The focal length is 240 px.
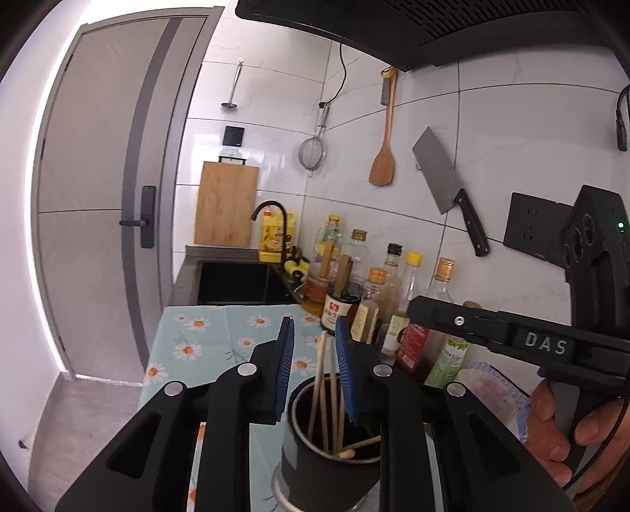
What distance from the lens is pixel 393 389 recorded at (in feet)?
0.242

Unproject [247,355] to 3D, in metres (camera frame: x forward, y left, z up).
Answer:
(0.456, 0.140, -0.185)

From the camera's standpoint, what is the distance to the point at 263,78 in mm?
860

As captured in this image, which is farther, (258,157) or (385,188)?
(258,157)

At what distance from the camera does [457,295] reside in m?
0.400

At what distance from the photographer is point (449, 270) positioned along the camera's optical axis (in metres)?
0.380

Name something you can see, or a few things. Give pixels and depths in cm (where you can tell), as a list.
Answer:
- door (99, 177)
- dark metal utensil holder (315, 461): 13.0 cm
- daisy-print cloth (221, 339): 48.7 cm

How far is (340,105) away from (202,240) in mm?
814

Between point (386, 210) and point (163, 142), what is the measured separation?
0.958 metres

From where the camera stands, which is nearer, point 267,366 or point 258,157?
point 267,366

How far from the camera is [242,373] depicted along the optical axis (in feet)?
0.263

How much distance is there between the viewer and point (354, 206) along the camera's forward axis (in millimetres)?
735

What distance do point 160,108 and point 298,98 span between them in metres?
0.647

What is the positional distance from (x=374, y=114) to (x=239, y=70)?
0.697 meters

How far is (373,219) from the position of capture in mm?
651

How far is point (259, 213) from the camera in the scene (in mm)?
1067

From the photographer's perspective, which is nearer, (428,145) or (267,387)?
(267,387)

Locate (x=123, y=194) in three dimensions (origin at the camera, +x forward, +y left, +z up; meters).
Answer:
(0.804, 0.870, 0.311)
